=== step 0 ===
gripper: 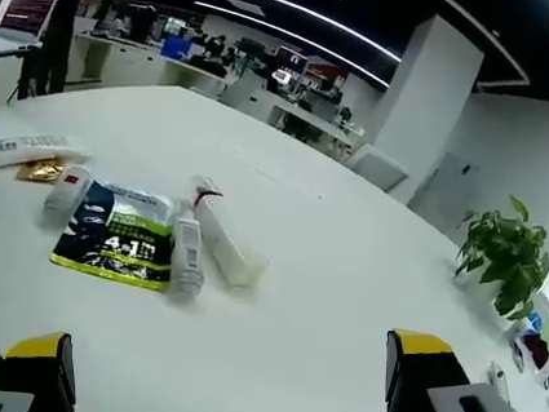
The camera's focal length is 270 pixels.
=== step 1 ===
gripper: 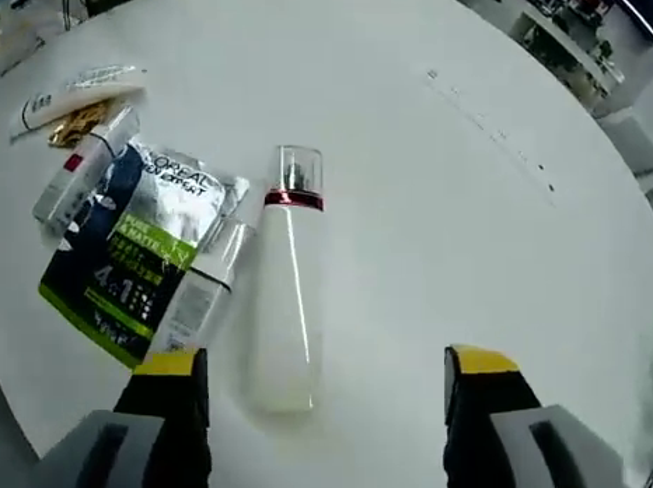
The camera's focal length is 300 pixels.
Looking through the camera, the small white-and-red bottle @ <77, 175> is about 15.7 cm away.
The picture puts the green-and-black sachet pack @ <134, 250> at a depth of 17.2 cm.
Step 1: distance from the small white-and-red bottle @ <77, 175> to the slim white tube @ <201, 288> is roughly 13.6 cm
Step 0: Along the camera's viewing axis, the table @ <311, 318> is 29.4 cm out.
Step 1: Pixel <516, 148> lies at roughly 32.2 cm from the camera.
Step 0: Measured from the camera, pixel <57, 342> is 7.0 cm away.
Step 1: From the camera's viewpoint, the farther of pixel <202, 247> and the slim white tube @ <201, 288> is pixel <202, 247>.
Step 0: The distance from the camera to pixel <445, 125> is 245.3 cm.
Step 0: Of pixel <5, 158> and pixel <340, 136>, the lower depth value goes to pixel <5, 158>.
